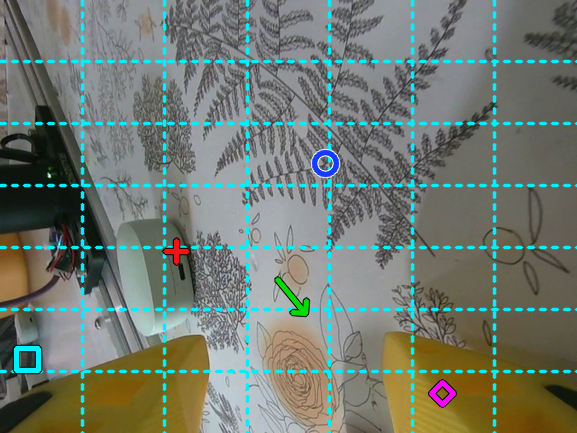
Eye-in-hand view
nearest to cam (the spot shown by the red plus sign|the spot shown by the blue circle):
the spot shown by the blue circle
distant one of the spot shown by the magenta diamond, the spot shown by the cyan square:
the spot shown by the cyan square
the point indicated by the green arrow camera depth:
0.126 metres
